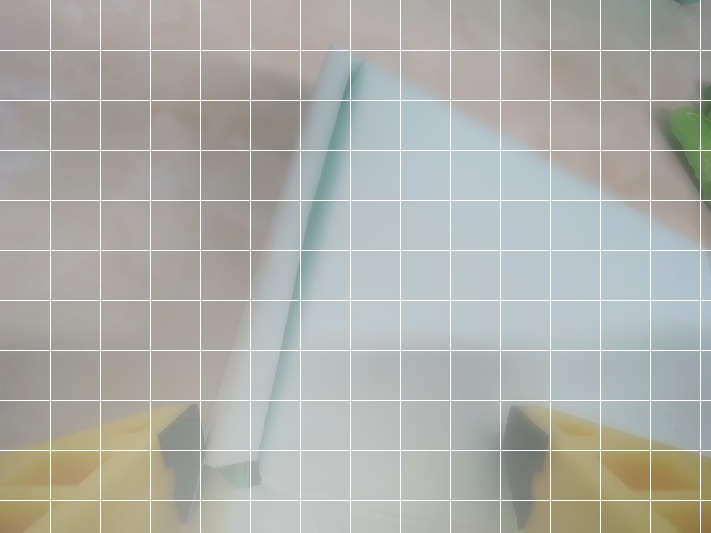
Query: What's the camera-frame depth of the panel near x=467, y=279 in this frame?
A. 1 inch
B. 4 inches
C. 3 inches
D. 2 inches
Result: B
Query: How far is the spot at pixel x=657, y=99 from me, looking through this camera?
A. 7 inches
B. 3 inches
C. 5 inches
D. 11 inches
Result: D
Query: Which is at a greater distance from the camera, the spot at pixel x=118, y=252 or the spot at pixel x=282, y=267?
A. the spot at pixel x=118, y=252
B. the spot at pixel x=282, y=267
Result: A
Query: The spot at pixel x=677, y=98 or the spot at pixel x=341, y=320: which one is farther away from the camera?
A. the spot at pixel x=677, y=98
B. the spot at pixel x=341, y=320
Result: A
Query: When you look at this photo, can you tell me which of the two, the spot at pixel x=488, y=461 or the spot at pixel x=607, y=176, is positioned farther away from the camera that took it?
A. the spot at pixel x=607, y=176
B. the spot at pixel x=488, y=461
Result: A
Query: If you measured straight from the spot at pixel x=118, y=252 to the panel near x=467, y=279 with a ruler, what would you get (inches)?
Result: 3 inches
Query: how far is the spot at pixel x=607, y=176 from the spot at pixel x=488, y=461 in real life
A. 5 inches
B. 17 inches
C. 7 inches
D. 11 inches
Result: C
